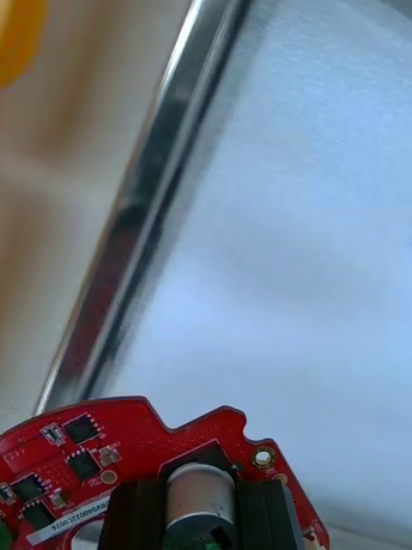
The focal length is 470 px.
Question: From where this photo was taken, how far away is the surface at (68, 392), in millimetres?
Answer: It's 181 millimetres away.

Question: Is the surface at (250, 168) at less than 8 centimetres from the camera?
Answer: No

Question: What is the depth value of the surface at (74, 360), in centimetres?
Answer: Roughly 17.7 centimetres.

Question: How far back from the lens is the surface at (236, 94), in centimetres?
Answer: Around 17.5 centimetres.

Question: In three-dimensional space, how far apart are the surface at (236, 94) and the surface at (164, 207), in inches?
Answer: Straight line: 2.0 inches.

